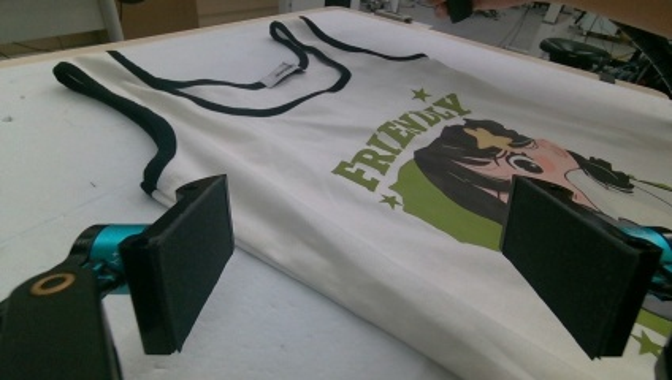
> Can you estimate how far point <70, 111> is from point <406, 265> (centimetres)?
Somewhere around 24.8 centimetres.
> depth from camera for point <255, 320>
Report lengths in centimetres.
Somewhere near 13.4 centimetres.
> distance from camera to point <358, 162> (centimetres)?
Looks like 22.5 centimetres.
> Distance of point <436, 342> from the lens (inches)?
Looks like 5.3 inches.
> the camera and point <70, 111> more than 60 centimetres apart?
no
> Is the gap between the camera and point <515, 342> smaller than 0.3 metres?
yes
